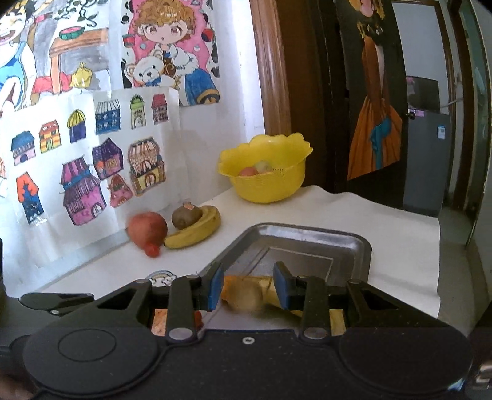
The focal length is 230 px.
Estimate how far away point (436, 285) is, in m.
0.217
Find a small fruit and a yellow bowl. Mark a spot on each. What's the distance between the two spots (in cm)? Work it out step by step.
Small fruit: at (188, 214), depth ~ 41.7 cm
Yellow bowl: at (286, 153), depth ~ 55.4 cm
Gap in the image plane ~ 25.3 cm
Depth gap = 55.4 - 41.7 = 13.7 cm
Straight-line distance = sqrt(gap in the image plane**2 + depth gap**2) = sqrt(25.3**2 + 13.7**2) = 28.8 cm
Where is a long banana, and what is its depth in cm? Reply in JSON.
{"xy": [209, 222], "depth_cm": 39.9}
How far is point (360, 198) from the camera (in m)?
0.470
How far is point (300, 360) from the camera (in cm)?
4.6
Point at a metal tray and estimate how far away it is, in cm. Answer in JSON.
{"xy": [334, 256], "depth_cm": 31.0}
